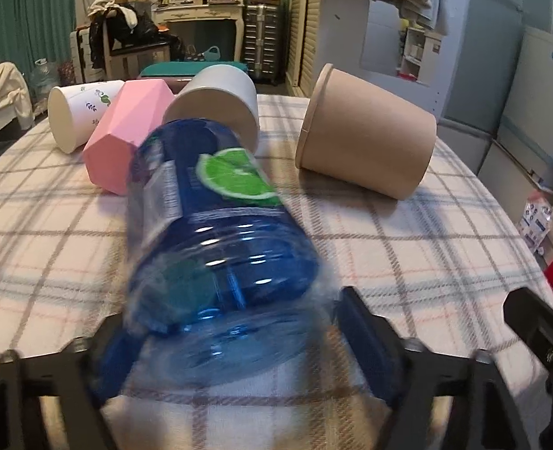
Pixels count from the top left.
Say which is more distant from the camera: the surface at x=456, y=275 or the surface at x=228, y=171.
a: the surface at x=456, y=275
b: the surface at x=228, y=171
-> a
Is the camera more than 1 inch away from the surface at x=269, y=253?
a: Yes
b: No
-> a
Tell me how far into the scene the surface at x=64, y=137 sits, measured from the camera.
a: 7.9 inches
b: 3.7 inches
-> a
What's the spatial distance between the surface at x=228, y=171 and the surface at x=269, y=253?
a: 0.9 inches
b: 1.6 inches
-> b
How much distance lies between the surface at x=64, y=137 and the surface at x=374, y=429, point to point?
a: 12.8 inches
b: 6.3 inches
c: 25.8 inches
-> a
